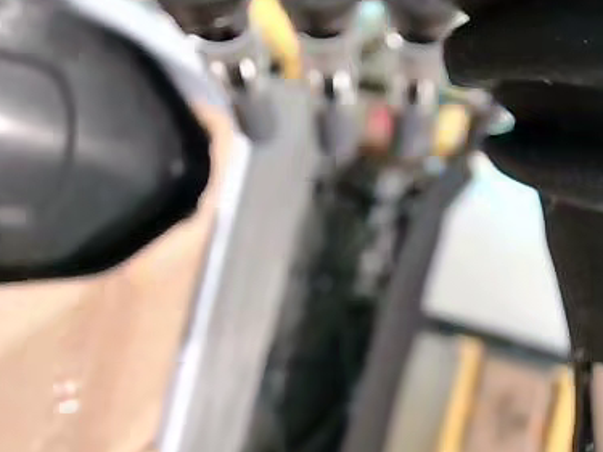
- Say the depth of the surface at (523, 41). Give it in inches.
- 2.3 inches
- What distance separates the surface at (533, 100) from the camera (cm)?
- 6.4 centimeters
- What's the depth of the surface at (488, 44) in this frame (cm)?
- 6.3 centimeters
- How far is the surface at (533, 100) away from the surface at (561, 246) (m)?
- 0.024 meters
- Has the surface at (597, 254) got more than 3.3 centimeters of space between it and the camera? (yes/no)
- Yes
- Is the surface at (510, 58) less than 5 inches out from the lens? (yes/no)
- Yes
